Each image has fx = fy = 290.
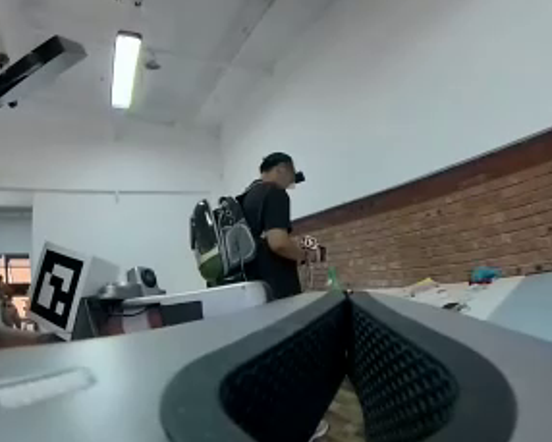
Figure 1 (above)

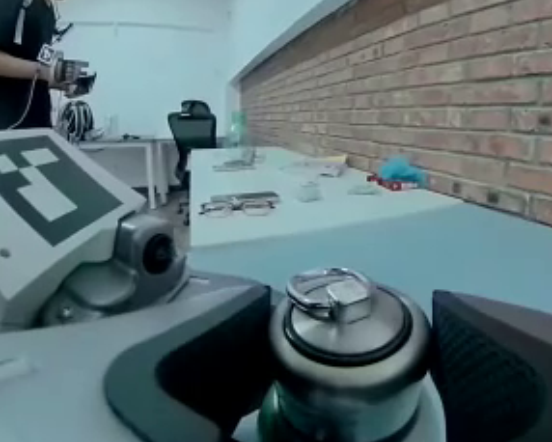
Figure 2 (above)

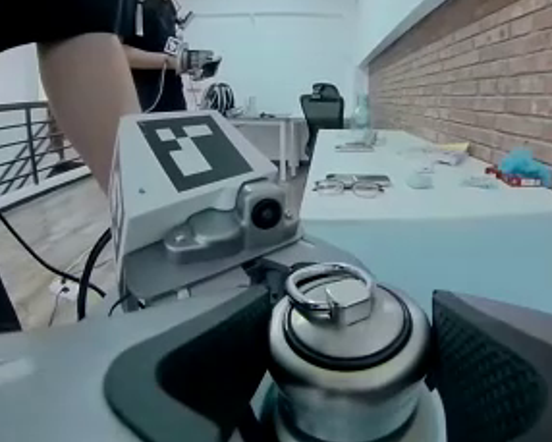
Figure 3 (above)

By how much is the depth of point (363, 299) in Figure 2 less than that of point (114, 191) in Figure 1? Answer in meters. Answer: 3.69 m.
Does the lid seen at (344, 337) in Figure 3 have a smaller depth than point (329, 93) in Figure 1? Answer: Yes.
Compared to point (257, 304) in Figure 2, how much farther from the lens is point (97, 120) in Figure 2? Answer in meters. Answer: 3.12 m.
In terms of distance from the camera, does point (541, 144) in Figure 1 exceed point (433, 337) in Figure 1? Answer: Yes.
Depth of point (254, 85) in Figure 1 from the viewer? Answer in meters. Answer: 3.31 m.
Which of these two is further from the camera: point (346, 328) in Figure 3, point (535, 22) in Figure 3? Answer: Point (535, 22) in Figure 3.
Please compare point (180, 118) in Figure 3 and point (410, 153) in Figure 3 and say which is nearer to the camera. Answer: Point (180, 118) in Figure 3.
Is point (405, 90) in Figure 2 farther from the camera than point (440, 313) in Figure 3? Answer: Yes.
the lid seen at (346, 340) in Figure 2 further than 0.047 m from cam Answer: Yes.
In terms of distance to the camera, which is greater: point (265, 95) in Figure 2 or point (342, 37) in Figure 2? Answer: Point (265, 95) in Figure 2.
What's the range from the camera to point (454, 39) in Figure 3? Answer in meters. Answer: 0.90 m.
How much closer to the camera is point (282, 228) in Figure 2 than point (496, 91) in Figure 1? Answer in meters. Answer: 0.48 m.
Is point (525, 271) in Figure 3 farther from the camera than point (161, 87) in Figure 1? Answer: No.
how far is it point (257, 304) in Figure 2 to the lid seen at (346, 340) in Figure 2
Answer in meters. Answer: 0.03 m.
